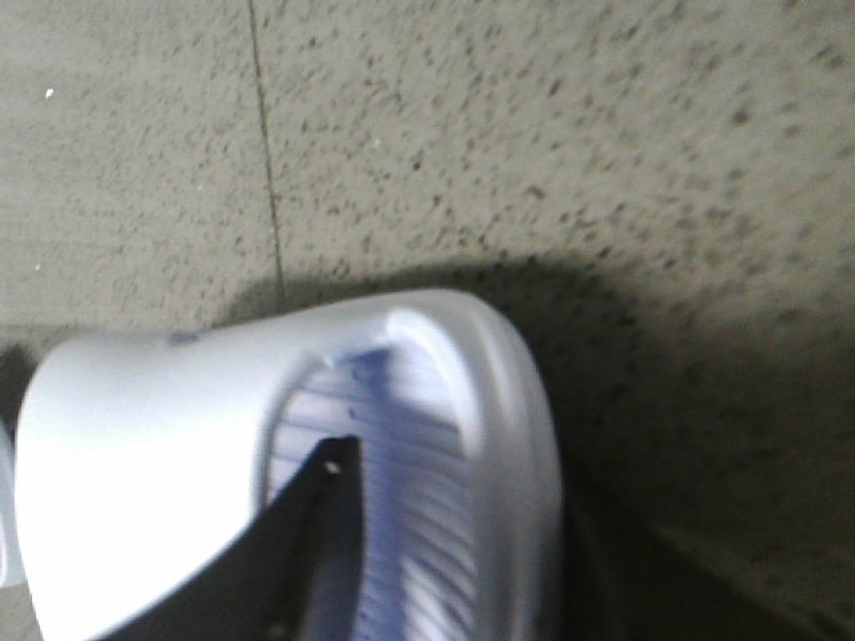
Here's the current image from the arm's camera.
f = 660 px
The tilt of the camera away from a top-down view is 43 degrees.
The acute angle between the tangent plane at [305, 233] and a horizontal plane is 0 degrees.
